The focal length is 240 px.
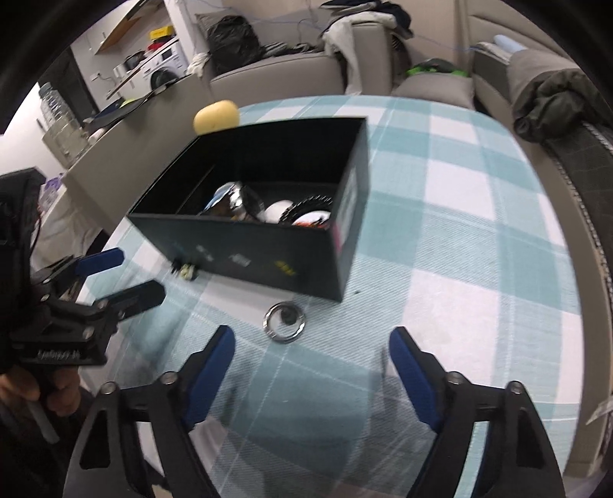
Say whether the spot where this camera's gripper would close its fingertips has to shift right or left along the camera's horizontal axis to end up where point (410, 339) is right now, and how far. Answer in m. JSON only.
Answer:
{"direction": "right", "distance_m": 0.043}

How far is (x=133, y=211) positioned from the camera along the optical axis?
15.2 centimetres

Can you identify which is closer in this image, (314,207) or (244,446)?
(244,446)

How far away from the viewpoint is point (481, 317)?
12.8 centimetres

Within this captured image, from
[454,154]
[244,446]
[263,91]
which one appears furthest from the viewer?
[263,91]

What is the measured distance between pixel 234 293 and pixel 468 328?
0.558 ft

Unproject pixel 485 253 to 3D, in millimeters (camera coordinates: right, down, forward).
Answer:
(137, -9, 151)

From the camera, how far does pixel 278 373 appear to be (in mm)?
136

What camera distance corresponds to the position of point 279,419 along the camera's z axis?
12.0 cm

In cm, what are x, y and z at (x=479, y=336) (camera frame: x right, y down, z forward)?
(10.9, 4.7, 12.2)

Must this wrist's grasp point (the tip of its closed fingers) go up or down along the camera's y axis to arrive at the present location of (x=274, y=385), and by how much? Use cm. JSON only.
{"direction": "down", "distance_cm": 3.8}

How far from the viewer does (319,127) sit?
6.55 inches

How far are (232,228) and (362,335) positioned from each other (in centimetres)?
9.9

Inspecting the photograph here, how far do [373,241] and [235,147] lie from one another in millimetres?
161

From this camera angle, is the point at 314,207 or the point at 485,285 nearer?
the point at 485,285

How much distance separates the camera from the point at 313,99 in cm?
38.0

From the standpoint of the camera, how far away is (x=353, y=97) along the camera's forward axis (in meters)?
0.358

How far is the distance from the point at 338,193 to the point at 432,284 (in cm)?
9.4

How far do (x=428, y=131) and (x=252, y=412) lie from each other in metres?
0.363

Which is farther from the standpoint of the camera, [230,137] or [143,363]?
[230,137]

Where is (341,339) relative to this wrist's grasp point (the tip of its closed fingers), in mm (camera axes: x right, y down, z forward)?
(16, 9, 13)

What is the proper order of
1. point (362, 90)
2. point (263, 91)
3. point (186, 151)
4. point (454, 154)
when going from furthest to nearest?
1. point (263, 91)
2. point (362, 90)
3. point (454, 154)
4. point (186, 151)

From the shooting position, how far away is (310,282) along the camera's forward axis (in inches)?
5.54

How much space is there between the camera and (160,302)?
0.441 feet

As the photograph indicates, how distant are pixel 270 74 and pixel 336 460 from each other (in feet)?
5.098

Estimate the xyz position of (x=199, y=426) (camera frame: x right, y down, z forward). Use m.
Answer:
(-0.078, 0.111, 0.121)

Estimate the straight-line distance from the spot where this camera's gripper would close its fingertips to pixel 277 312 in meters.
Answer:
0.039
